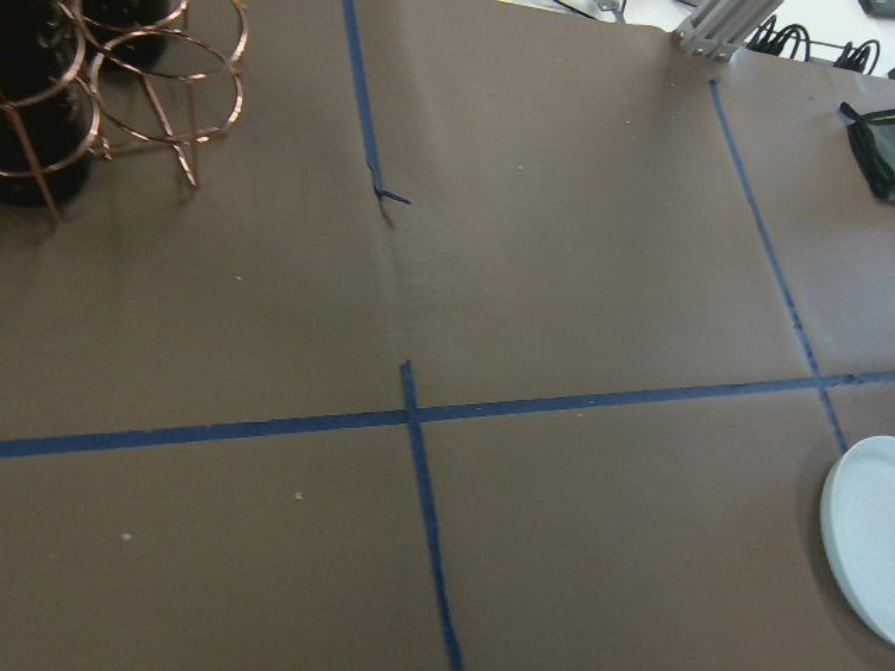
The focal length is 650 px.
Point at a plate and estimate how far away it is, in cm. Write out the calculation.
Pixel: (859, 488)
Edges: (857, 443), (857, 614)
Size in pixels = 614 - 443 = 171 px
Real size ≈ 14.3 cm
Distance from the camera = focal length * real size / size in pixels = 650 * 14.3 / 171 = 54.4 cm
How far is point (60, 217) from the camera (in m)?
0.412
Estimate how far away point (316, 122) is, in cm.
50.7
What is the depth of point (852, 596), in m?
0.521
